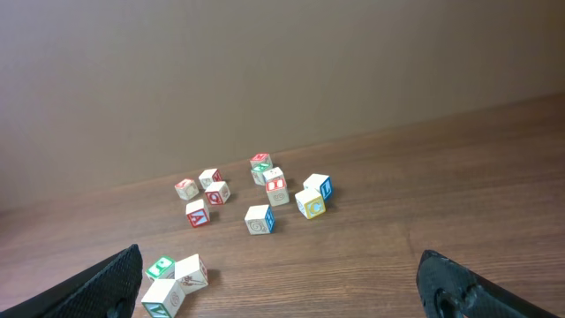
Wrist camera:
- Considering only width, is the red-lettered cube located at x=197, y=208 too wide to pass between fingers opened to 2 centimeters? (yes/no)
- yes
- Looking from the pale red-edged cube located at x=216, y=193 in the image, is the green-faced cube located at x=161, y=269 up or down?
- down
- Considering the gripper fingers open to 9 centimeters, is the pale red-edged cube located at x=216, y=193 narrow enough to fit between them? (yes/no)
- yes
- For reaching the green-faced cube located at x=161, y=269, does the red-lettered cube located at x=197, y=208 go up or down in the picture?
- down
